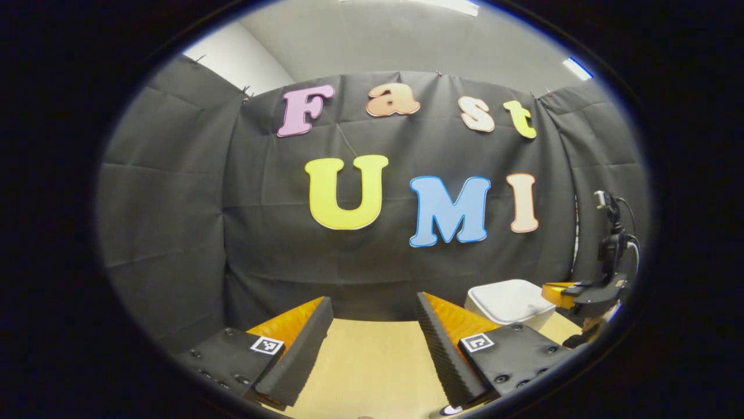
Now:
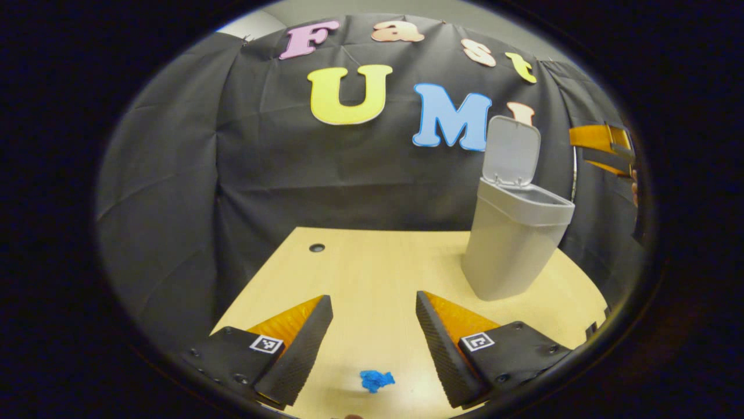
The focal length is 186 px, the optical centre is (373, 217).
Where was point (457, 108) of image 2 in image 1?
[454, 200]
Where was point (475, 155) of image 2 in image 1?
[474, 245]
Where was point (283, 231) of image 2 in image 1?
hidden
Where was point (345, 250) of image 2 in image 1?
[345, 345]
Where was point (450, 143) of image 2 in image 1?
[447, 240]
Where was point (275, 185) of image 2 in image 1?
[281, 276]
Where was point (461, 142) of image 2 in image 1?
[458, 237]
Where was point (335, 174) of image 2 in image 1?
[336, 273]
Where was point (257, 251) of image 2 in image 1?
hidden
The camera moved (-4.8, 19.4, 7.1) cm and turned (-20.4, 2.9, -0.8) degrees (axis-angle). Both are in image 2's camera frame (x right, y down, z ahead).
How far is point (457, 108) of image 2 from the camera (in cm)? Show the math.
Match in image 1: (454, 200)
Lens distortion: too large to triangulate
Estimated depth ≈ 62.3 cm
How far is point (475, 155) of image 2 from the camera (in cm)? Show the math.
Match in image 1: (474, 245)
Lens distortion: too large to triangulate
Estimated depth ≈ 71.6 cm
